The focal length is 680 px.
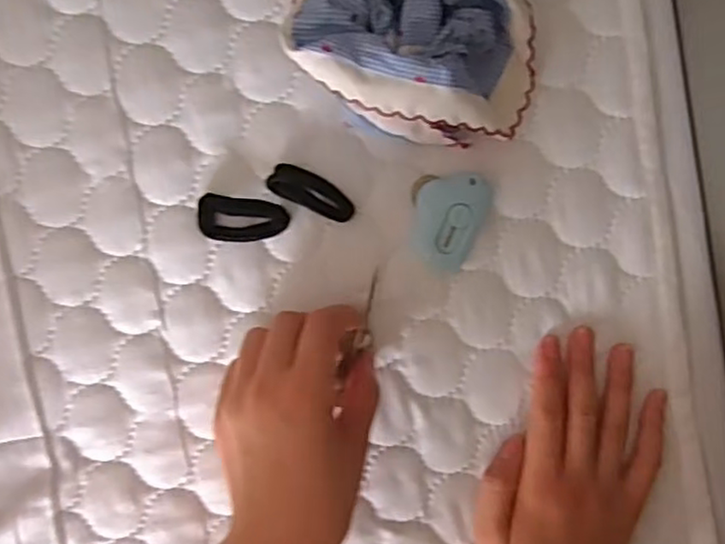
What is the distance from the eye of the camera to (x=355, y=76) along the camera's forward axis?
31.1 centimetres

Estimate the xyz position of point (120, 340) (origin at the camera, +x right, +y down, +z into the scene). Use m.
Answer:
(-0.134, 0.038, 0.371)

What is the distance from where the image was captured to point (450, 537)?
1.250 feet

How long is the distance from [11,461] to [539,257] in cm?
31.1

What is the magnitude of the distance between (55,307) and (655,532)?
0.36 meters

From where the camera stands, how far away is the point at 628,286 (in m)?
0.38

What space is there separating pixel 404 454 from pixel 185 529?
5.08 inches

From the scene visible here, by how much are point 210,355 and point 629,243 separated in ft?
0.78

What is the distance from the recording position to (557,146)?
0.37 m

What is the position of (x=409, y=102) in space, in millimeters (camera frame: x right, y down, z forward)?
(22, -78, 314)

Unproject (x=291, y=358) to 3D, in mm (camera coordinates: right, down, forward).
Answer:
(-34, 42, 327)

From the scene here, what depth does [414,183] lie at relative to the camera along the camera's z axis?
367 mm

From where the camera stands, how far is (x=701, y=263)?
379 millimetres

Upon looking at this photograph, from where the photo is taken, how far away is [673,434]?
386 millimetres

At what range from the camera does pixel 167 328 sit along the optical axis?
1.217 ft

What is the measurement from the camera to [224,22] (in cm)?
36.2

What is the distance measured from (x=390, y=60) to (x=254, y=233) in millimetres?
119

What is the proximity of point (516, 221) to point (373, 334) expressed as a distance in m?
0.10
